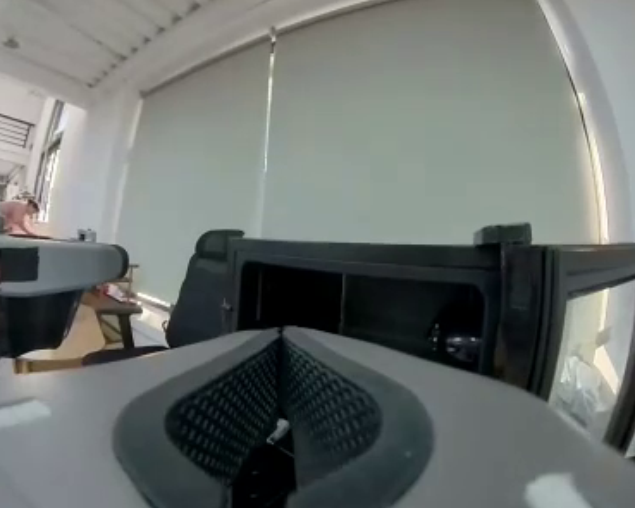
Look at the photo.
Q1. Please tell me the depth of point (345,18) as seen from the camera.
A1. 1.30 m

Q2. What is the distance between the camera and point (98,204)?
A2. 2.08 m

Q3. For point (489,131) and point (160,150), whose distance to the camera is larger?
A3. point (160,150)

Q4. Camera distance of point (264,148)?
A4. 1.55 m

